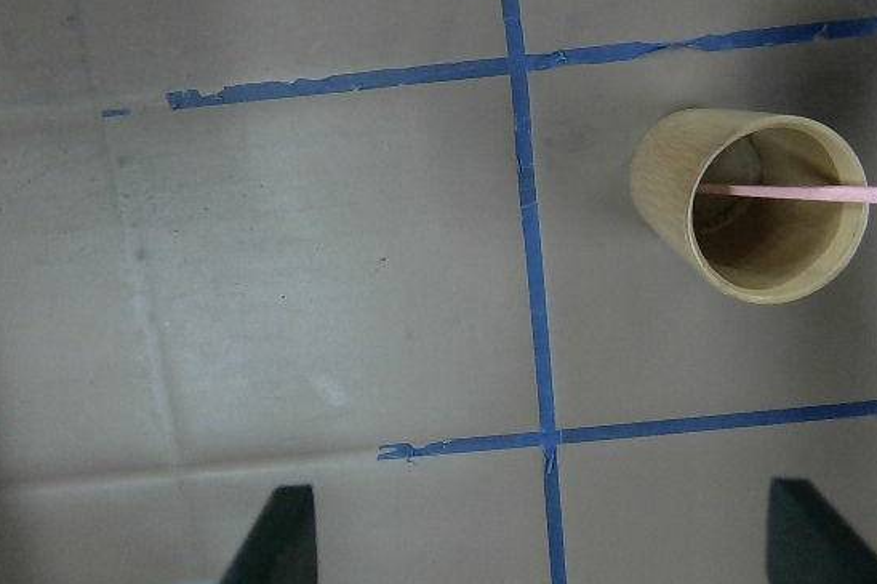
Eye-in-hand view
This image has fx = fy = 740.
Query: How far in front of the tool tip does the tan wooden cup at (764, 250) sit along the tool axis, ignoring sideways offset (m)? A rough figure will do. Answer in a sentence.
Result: To be level with the tan wooden cup at (764, 250), the gripper must still advance 0.23 m.
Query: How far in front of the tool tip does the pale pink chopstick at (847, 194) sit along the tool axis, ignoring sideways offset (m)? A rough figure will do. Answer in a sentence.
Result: To be level with the pale pink chopstick at (847, 194), the gripper must still advance 0.17 m.
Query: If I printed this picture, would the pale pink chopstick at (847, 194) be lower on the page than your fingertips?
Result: No.
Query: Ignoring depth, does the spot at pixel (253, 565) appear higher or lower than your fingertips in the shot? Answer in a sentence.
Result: In the shot, the spot at pixel (253, 565) appears lower than the fingertips.
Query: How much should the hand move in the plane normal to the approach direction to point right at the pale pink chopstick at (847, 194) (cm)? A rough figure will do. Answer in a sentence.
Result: The alignment correction needed for the pale pink chopstick at (847, 194) in the tool frame is 15 cm to the right and 6 cm up.
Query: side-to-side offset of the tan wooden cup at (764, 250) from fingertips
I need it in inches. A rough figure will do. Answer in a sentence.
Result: The lateral shift required before the jaws line up with the tan wooden cup at (764, 250) is 5 in to the right.
